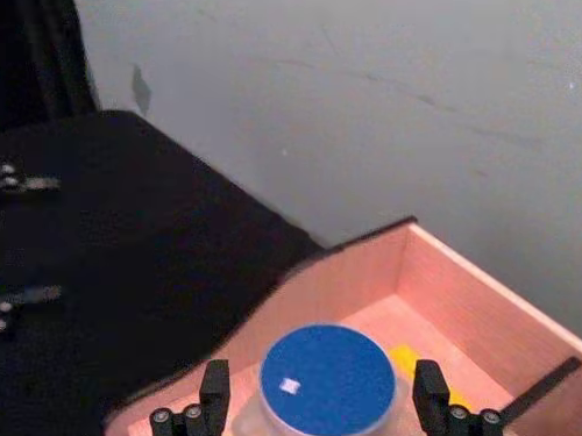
Camera distance of pixel x=225, y=237, in cm? Number only. 47.4
Which is the closer of the two, pixel x=313, y=362 or pixel x=101, y=322? pixel x=313, y=362
What depth would a depth sensor at the camera report for pixel x=89, y=259, in cm? Number only. 44.4
Is pixel x=334, y=71 at a shallower depth than pixel x=35, y=121? Yes or no? yes
distance camera pixel x=460, y=399
Use cm. Number only. 22.9
How far apart, point to point, are pixel x=89, y=259 and pixel x=225, y=237, in cm? Number only. 13.2
